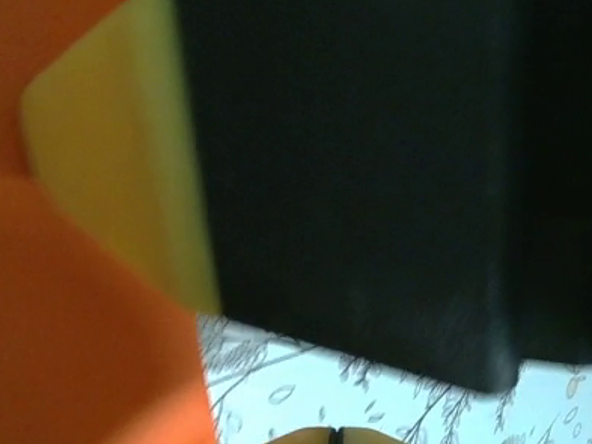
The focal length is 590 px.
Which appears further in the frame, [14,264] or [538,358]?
[14,264]

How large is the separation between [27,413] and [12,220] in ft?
0.10

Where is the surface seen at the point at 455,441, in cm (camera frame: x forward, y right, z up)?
(17.2, 4.8, -6.6)

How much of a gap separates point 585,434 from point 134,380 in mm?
212

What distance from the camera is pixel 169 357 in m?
0.11

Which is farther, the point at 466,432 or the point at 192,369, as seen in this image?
the point at 466,432

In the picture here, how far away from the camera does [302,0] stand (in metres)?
0.05

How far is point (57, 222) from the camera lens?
92 millimetres

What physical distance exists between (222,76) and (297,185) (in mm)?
12

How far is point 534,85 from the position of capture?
5.4 centimetres

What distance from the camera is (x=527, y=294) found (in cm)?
6.3

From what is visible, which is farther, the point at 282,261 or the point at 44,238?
the point at 44,238

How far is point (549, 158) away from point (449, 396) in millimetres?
123

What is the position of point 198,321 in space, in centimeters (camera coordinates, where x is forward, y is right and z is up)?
(10.9, -1.8, -1.9)

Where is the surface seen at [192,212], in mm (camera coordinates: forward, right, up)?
(61, -11, 1)

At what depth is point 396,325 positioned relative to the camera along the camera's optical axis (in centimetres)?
6.0

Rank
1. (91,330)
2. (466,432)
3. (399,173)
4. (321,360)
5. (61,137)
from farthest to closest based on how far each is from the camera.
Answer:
(466,432), (321,360), (91,330), (61,137), (399,173)

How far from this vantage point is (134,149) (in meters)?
0.06

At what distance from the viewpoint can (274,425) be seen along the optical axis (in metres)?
0.12

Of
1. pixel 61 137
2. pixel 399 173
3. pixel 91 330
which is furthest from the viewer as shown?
pixel 91 330

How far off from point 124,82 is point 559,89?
1.70 inches

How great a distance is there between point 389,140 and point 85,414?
73mm

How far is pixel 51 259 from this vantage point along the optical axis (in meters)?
0.09
